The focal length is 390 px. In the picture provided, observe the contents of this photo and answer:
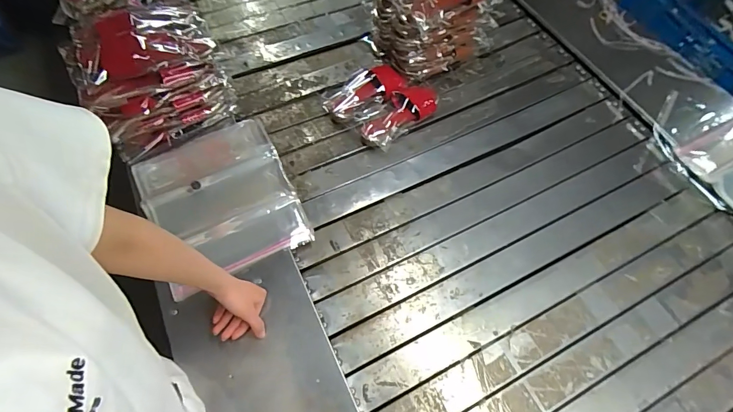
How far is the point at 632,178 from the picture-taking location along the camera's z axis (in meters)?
0.819

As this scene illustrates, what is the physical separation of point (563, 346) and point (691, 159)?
1.665 feet

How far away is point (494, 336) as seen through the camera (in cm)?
67.1

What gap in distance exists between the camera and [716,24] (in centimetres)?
159.7

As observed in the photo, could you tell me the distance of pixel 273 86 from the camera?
94.4 cm

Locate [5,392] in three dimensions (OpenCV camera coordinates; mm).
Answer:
(-180, 93, 192)

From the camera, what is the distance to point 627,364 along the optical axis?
0.652 meters

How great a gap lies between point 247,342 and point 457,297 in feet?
1.237

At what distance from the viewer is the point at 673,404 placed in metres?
0.626

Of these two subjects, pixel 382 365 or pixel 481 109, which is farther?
pixel 481 109

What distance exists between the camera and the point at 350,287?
0.703 m

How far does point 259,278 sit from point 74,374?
1.513ft

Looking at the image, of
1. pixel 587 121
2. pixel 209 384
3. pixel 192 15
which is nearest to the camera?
pixel 209 384

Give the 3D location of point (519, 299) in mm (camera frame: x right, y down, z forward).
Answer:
(279, 171, 703)

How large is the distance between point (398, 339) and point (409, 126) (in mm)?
464

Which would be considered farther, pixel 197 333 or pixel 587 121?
pixel 587 121

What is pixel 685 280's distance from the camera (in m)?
0.717

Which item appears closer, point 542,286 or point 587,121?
point 542,286

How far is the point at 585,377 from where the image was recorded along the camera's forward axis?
0.642 metres

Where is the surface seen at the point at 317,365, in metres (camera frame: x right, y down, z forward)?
(-0.078, 0.258, 0.621)

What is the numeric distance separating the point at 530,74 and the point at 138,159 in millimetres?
928

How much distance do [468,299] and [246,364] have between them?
40.1 centimetres

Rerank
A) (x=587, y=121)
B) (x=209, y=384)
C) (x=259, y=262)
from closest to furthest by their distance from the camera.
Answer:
(x=209, y=384) → (x=259, y=262) → (x=587, y=121)
